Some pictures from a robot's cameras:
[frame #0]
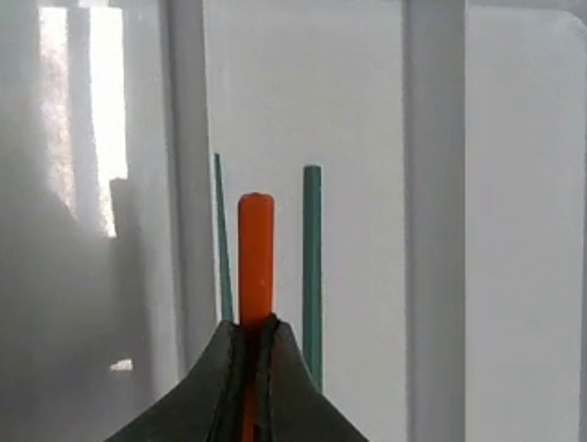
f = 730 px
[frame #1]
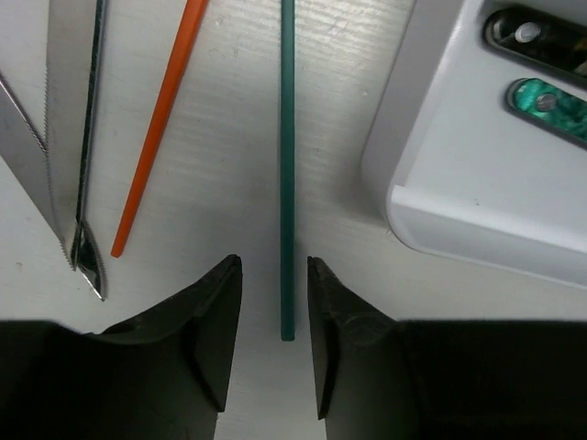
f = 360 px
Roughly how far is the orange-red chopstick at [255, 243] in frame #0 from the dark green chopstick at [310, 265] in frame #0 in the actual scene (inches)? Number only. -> 4.0
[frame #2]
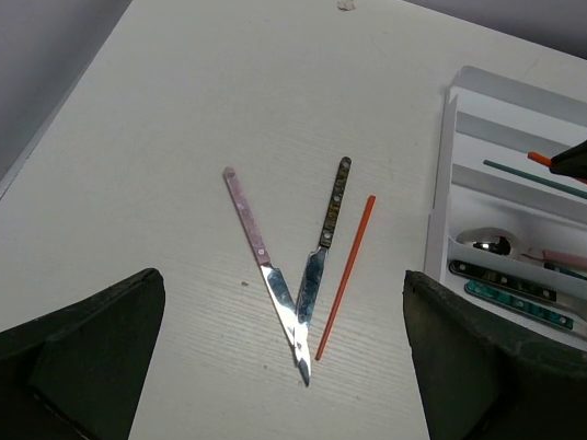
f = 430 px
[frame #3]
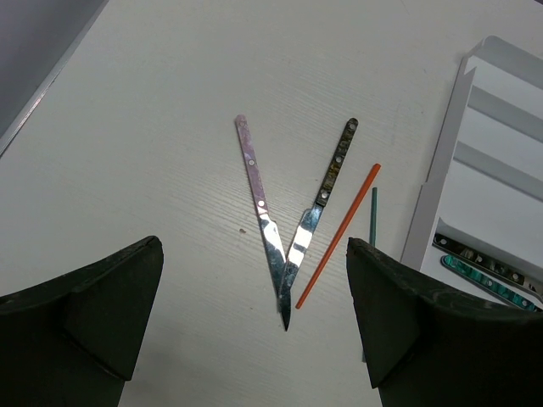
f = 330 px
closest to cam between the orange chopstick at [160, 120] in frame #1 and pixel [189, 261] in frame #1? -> orange chopstick at [160, 120] in frame #1
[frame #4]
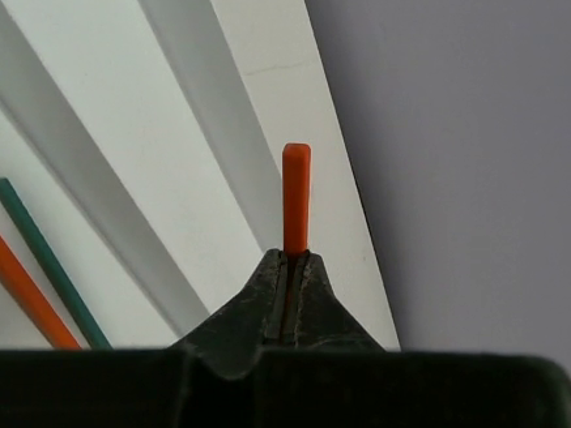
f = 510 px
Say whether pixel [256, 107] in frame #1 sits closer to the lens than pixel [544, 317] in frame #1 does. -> yes
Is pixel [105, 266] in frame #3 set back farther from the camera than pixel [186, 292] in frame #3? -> no
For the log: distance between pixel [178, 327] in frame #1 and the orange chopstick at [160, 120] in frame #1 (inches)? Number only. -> 3.7
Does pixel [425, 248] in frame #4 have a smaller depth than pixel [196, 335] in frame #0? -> no
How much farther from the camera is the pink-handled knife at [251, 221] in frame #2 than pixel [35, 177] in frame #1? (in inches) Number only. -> 11.5
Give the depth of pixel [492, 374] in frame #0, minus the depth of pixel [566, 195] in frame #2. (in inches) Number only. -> -9.9
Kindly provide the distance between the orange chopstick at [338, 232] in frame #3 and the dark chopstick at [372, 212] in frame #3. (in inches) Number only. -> 1.9
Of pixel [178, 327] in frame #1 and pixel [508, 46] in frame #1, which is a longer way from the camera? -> pixel [508, 46] in frame #1
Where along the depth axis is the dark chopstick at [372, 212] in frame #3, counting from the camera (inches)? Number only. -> 14.9
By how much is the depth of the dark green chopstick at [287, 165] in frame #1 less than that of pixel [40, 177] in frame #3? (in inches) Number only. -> 7.3
